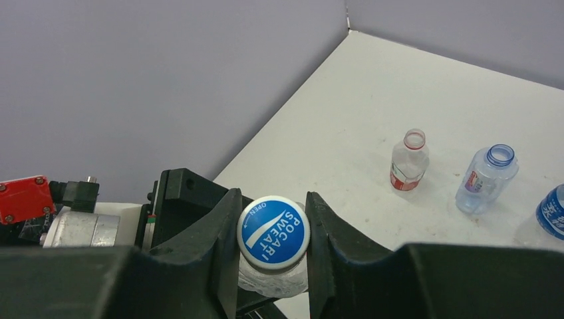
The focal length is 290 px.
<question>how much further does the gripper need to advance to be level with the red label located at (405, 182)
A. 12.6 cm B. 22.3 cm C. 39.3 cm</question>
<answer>B</answer>
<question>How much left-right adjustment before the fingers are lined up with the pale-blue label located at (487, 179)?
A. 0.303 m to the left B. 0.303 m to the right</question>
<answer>B</answer>
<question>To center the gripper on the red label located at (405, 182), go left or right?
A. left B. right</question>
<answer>B</answer>
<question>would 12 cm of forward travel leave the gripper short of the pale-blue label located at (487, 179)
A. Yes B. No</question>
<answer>A</answer>
